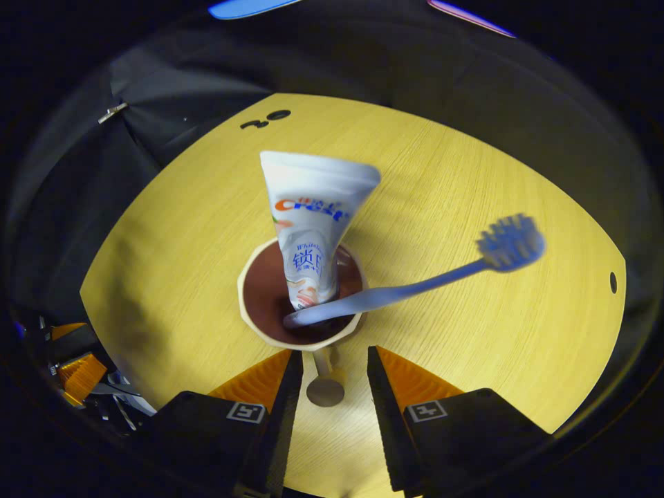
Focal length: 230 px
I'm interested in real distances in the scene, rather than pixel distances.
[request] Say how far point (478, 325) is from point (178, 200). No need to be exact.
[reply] approx. 48 centimetres
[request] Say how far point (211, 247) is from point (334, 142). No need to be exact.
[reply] approx. 26 centimetres
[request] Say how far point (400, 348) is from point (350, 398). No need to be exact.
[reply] approx. 8 centimetres
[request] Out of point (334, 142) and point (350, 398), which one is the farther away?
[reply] point (334, 142)
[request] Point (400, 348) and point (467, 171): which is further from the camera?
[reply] point (467, 171)
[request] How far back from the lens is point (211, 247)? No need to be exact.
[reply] approx. 26 centimetres
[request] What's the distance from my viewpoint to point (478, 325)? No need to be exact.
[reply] approx. 19 centimetres
